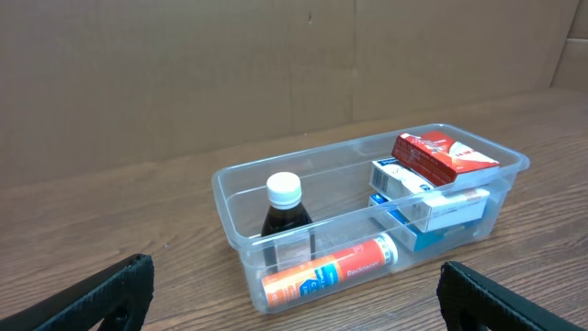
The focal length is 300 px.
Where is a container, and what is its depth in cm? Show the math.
Position in the image: (332, 166)
Endpoints: (357, 139), (401, 269)
Size in the image = √((401 − 357)² + (269 − 139)²) = 137 px
Physical size ≈ 15.7 cm
Depth = focal length × physical size ÷ size in the image = 300 × 15.7 ÷ 137 = 34.4 cm
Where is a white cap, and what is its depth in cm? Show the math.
Position in the image: (285, 192)
Endpoints: (283, 172), (283, 209)
Size in the image = 209 − 172 = 37 px
Physical size ≈ 3.2 cm
Depth = focal length × physical size ÷ size in the image = 300 × 3.2 ÷ 37 = 25.9 cm
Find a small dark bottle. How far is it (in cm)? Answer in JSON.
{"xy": [287, 217], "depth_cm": 26.5}
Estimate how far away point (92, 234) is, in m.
0.391
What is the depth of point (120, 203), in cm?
45.3
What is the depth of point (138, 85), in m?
0.521
